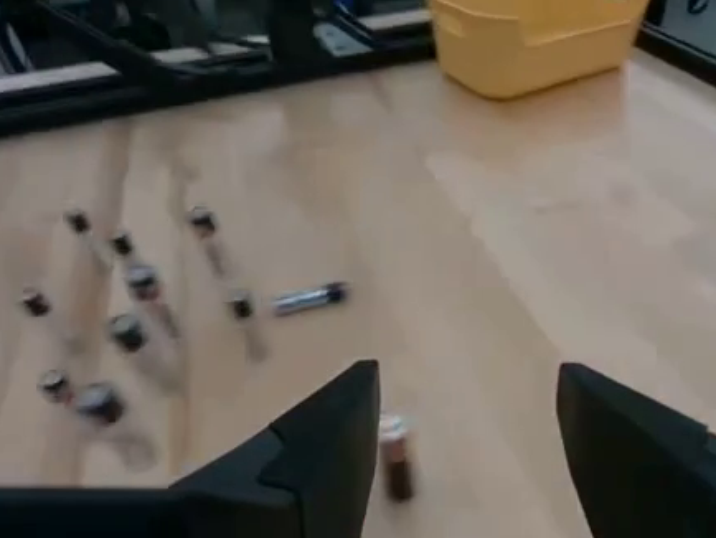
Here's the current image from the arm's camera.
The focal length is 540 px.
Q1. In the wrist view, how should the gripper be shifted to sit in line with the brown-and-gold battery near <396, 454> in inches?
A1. 0.8 inches to the left, then 2.9 inches down

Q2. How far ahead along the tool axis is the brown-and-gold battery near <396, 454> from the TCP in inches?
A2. 2.7 inches

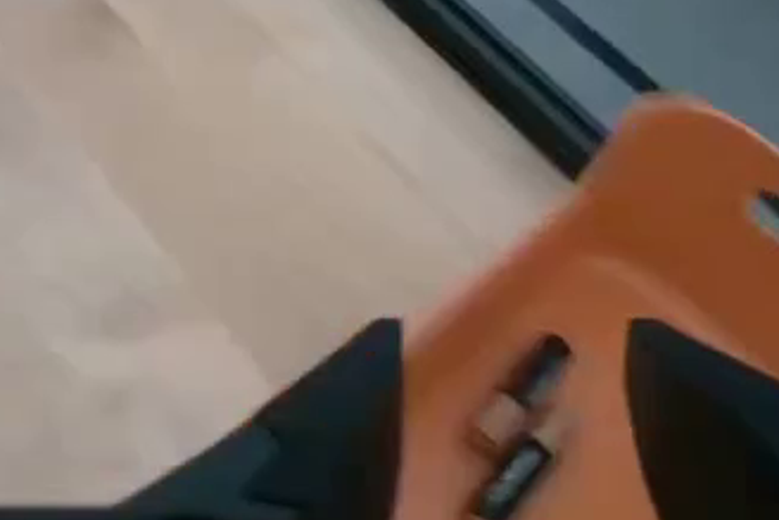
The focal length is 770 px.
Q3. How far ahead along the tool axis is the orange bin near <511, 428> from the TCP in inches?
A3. 4.6 inches

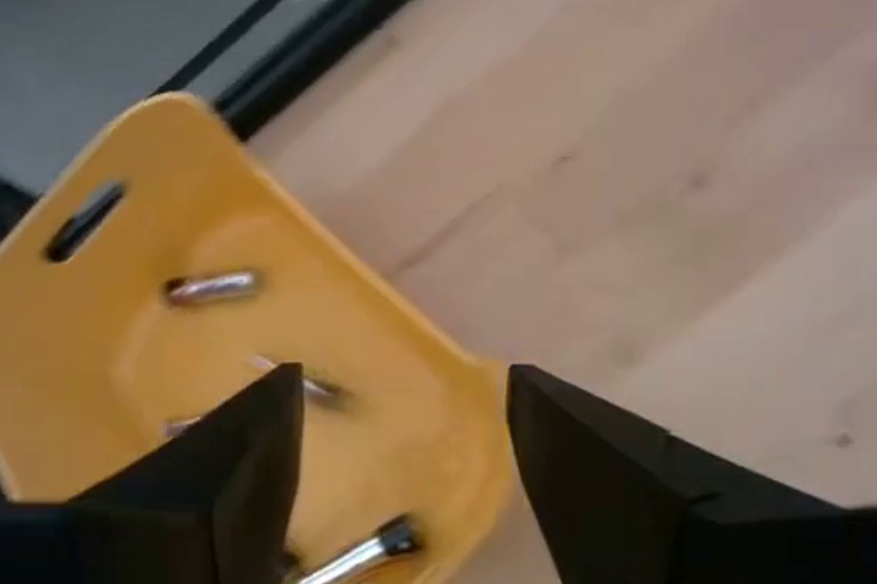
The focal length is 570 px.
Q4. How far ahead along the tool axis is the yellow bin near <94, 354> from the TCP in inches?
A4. 5.6 inches

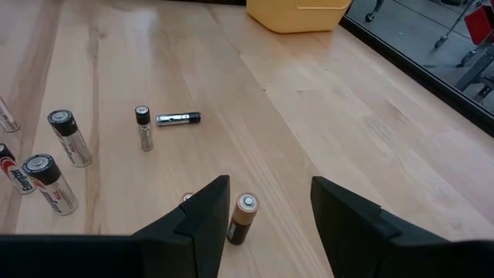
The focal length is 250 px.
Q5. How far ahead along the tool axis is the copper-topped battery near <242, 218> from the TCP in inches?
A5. 1.2 inches

